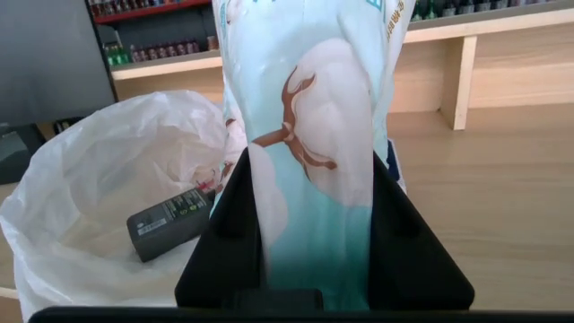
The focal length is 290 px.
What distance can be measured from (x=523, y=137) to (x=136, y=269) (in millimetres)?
584

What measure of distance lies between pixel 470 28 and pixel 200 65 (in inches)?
18.89

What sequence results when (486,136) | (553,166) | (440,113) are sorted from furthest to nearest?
(440,113), (486,136), (553,166)

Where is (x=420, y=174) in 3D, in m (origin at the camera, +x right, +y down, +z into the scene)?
(0.189, 0.009, 0.429)

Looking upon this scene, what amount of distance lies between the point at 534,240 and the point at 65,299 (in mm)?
450

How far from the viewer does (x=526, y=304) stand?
25.0 centimetres

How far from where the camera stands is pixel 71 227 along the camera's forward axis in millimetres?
384

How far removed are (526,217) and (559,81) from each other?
1.189ft

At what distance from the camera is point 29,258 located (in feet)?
0.878

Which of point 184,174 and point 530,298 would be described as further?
point 184,174

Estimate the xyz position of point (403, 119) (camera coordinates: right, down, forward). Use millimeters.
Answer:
(232, -98, 602)

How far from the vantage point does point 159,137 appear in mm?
473

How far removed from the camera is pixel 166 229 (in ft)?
1.186

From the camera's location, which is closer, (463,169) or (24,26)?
(463,169)

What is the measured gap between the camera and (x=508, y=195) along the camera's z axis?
363 mm

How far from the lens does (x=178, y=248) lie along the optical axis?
370 millimetres

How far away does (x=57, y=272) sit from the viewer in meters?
0.283

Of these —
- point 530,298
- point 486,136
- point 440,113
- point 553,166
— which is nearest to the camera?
point 530,298

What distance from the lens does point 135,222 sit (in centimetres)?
37.1

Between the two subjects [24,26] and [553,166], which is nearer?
[553,166]

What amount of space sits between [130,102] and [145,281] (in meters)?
0.241

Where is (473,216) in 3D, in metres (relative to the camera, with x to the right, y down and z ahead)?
(0.213, 0.055, 0.343)

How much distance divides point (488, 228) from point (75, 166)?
1.607ft
